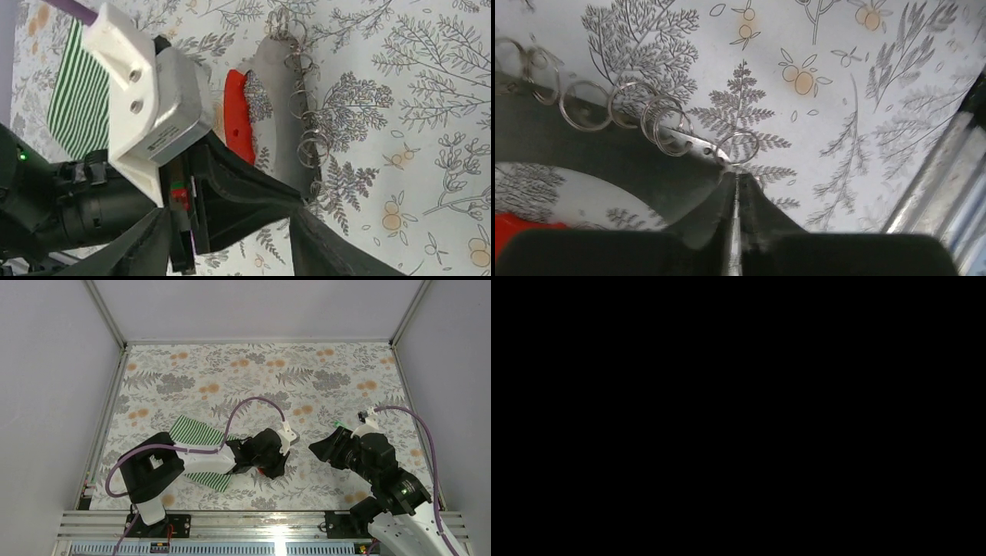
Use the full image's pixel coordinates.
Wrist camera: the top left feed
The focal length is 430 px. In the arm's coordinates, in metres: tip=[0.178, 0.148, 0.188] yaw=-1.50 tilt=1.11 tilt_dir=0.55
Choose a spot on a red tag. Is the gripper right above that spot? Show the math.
Red tag: at (238, 115)
Going straight down, the gripper lands at: (416, 200)
Error right in the picture ~ -0.153 m
Error up in the picture ~ 0.072 m
Picture right, in the arm's axes = (cos(yaw), sin(yaw)) = (cos(-1.50), sin(-1.50)) = (0.071, -0.997)
Picture up, in the arm's axes = (-sin(yaw), cos(yaw)) = (0.997, 0.071)
Move = error right * picture right + error up * picture up = -0.153 * (0.071, -0.997) + 0.072 * (0.997, 0.071) = (0.061, 0.158) m
Target = tip + move = (0.178, 0.148) + (0.061, 0.158) = (0.239, 0.306) m
Distance to move = sqrt(0.061**2 + 0.158**2) = 0.169 m
Lined up (within 0.02 m)? 0.169 >= 0.02, so no
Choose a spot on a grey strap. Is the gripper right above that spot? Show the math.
Grey strap: at (287, 104)
Going straight down, the gripper lands at: (416, 200)
Error right in the picture ~ -0.103 m
Error up in the picture ~ 0.076 m
Picture right, in the arm's axes = (cos(yaw), sin(yaw)) = (cos(-1.50), sin(-1.50)) = (0.071, -0.997)
Picture up, in the arm's axes = (-sin(yaw), cos(yaw)) = (0.997, 0.071)
Move = error right * picture right + error up * picture up = -0.103 * (0.071, -0.997) + 0.076 * (0.997, 0.071) = (0.068, 0.108) m
Target = tip + move = (0.178, 0.148) + (0.068, 0.108) = (0.246, 0.256) m
Distance to move = sqrt(0.068**2 + 0.108**2) = 0.128 m
Lined up (within 0.02 m)? 0.128 >= 0.02, so no
